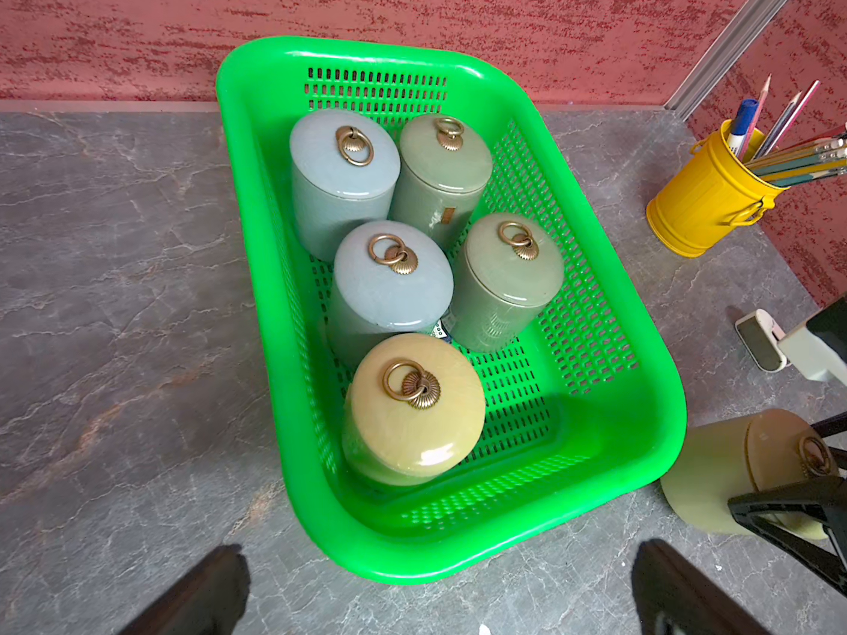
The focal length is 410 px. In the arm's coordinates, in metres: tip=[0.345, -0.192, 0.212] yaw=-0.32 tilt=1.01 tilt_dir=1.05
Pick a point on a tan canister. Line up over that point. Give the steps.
Tan canister: at (413, 412)
Where the gripper would land: (371, 569)
Offset right in the image: about 0.017 m
Offset up in the image: about 0.071 m
Image right, in the arm's axes = (cos(yaw), sin(yaw)) = (cos(-0.32), sin(-0.32)) = (0.949, -0.315)
Image up, in the arm's axes = (-sin(yaw), cos(yaw)) = (0.315, 0.949)
Move = offset right * image right + offset up * image up = 0.017 * (0.949, -0.315) + 0.071 * (0.315, 0.949) = (0.038, 0.062) m
New position = tip + move = (0.345, -0.192) + (0.038, 0.062) = (0.383, -0.130) m
Distance to move = sqrt(0.038^2 + 0.062^2) = 0.073 m
Lined up already (within 0.02 m)? 0.073 >= 0.02, so no
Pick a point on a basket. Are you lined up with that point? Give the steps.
Basket: at (418, 564)
Where the gripper would land: (371, 569)
Offset right in the image: about 0.021 m
Offset up in the image: about 0.003 m
Image right, in the arm's axes = (cos(yaw), sin(yaw)) = (cos(-0.32), sin(-0.32)) = (0.949, -0.315)
Image up, in the arm's axes = (-sin(yaw), cos(yaw)) = (0.315, 0.949)
Move = offset right * image right + offset up * image up = 0.021 * (0.949, -0.315) + 0.003 * (0.315, 0.949) = (0.021, -0.004) m
New position = tip + move = (0.345, -0.192) + (0.021, -0.004) = (0.366, -0.196) m
Distance to move = sqrt(0.021^2 + (-0.004)^2) = 0.021 m
Lined up (within 0.02 m)? 0.021 >= 0.02, so no
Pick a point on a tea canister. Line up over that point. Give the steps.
Tea canister: at (741, 469)
Where the gripper would land: (371, 569)
Offset right in the image: about 0.250 m
Offset up in the image: about 0.056 m
Image right, in the arm's axes = (cos(yaw), sin(yaw)) = (cos(-0.32), sin(-0.32)) = (0.949, -0.315)
Image up, in the arm's axes = (-sin(yaw), cos(yaw)) = (0.315, 0.949)
Move = offset right * image right + offset up * image up = 0.250 * (0.949, -0.315) + 0.056 * (0.315, 0.949) = (0.255, -0.026) m
New position = tip + move = (0.345, -0.192) + (0.255, -0.026) = (0.600, -0.218) m
Distance to move = sqrt(0.255^2 + (-0.026)^2) = 0.256 m
Lined up already (within 0.02 m)? 0.256 >= 0.02, so no
